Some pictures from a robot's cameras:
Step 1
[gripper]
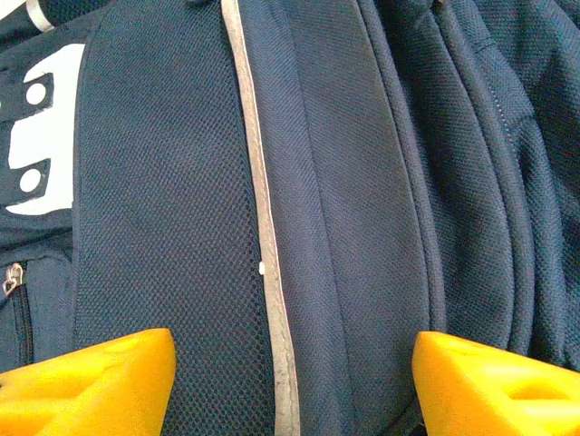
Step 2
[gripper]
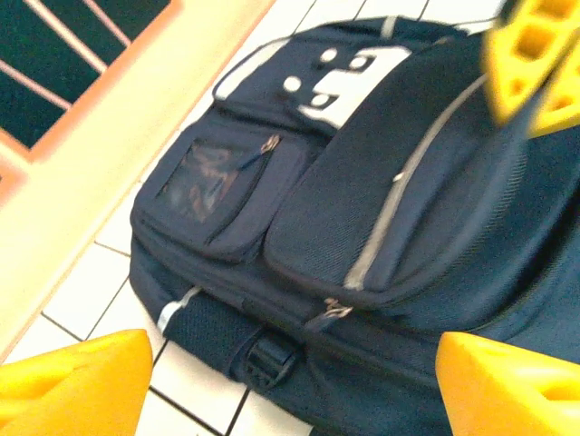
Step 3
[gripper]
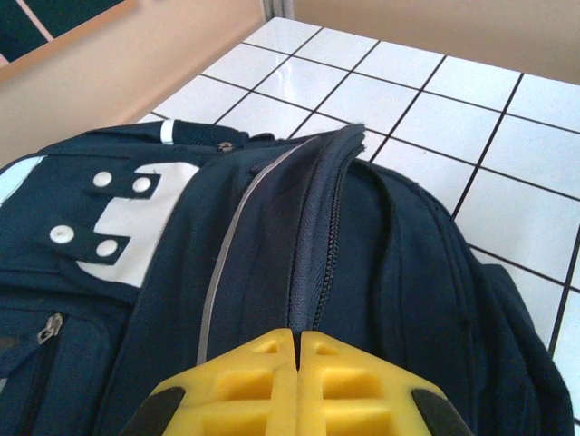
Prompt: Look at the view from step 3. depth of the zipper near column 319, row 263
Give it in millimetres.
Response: About 113 mm.

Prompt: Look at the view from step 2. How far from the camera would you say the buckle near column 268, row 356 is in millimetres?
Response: Depth: 243 mm.

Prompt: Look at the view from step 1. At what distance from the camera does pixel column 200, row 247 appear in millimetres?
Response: The depth is 128 mm.

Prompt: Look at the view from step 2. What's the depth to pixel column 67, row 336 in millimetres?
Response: 384 mm from the camera.

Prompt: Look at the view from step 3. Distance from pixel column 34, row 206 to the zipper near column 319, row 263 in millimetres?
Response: My estimate is 259 mm.

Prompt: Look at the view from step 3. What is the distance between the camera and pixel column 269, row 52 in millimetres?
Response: 546 mm or so.

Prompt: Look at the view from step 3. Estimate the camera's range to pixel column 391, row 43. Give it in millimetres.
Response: 533 mm.

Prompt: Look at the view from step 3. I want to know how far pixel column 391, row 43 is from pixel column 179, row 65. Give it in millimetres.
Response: approx 321 mm

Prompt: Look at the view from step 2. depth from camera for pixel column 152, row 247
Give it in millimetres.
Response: I'd estimate 321 mm.

